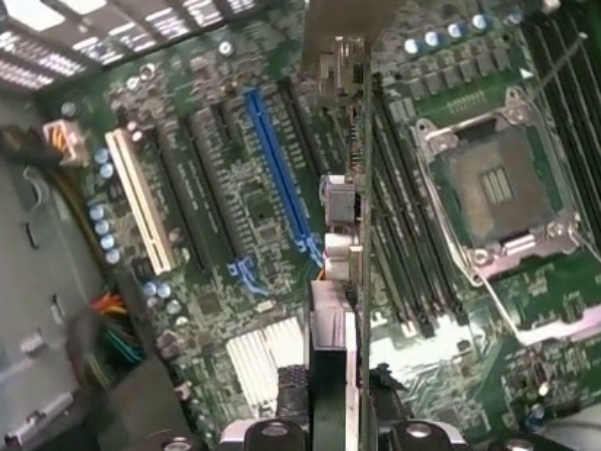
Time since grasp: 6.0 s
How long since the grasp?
It has been 6.0 s since the grasp.

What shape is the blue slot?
The blue slot is long, narrow and straight.

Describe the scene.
A gripper holds a card edge-on above a green motherboard inside a metal computer case. The board has several long expansion slots on the left and a square CPU socket on the right. Some cables run along the left side of the case.

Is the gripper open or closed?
The gripper is closed around a card seen edge-on.

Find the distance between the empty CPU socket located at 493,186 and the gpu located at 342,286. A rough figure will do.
213 mm

